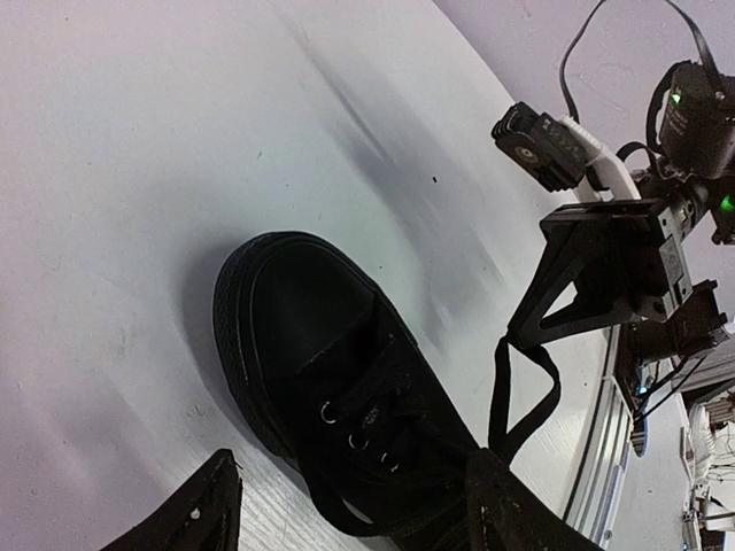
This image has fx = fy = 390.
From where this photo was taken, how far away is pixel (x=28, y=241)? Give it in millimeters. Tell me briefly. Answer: The estimated depth of pixel (x=28, y=241) from the camera is 125 mm.
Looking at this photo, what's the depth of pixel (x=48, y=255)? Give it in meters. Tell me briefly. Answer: Relative to the camera, pixel (x=48, y=255) sits at a depth of 0.129 m.
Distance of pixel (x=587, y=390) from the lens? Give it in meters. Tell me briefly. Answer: From the lens, pixel (x=587, y=390) is about 0.359 m away.
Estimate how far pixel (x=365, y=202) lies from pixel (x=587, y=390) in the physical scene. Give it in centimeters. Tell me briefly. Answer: The distance of pixel (x=587, y=390) from pixel (x=365, y=202) is about 31.8 cm.
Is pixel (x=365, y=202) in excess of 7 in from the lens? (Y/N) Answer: Y.
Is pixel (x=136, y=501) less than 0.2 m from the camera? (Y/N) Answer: Y.
